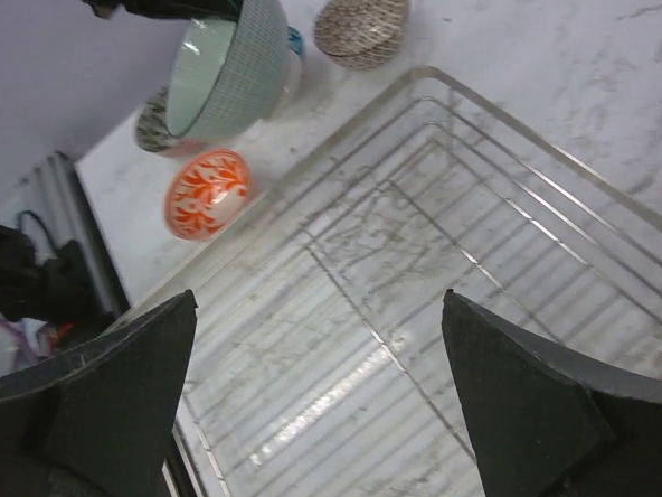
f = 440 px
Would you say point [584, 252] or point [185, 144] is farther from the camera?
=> point [185, 144]
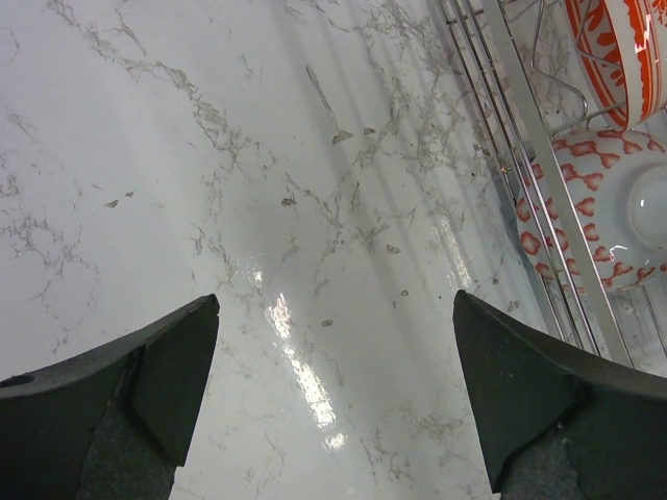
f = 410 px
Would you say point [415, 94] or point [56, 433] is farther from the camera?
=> point [415, 94]
